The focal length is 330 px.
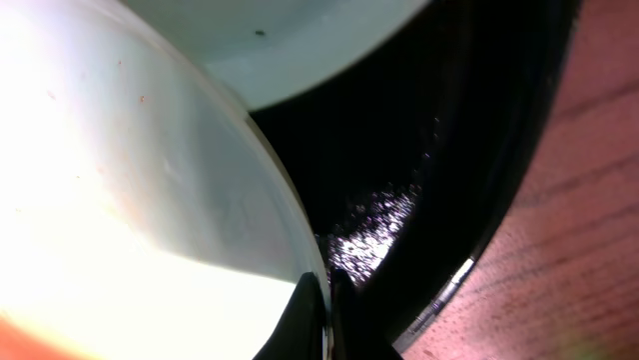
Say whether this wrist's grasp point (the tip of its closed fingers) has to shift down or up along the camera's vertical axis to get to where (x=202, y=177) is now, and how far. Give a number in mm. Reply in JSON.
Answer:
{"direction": "up", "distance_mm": 35}

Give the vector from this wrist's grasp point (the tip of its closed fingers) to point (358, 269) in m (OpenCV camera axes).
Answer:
(0.015, -0.003, 0.020)

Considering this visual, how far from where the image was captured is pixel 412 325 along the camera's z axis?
122 millimetres

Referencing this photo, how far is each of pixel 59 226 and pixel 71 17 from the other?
65mm

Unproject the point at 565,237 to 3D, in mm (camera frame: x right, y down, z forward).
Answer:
(83, 20, 107)

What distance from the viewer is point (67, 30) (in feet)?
0.282

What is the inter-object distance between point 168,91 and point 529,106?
103 mm

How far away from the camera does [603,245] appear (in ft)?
0.350

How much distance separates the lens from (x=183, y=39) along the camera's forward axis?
90 mm

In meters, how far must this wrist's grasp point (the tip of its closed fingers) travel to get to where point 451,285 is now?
0.051

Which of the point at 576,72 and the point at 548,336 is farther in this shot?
the point at 548,336

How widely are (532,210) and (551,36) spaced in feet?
0.174

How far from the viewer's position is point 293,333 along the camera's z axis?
62 millimetres

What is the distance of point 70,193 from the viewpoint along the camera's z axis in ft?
0.331

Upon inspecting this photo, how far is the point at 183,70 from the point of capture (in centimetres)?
8.9

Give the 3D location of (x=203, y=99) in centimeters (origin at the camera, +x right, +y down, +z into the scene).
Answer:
(-3.2, -2.2, 9.0)

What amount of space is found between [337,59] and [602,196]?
0.309 ft

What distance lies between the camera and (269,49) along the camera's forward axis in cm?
9.3

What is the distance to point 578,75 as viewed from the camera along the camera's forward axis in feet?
0.303

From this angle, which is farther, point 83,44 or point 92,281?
point 92,281

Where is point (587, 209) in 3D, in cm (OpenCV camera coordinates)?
(8.8, 1.0, 10.4)

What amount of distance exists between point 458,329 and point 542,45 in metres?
0.101

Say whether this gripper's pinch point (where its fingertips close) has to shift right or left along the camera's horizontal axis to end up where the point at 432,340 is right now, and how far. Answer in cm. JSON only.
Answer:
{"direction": "right", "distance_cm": 4.6}
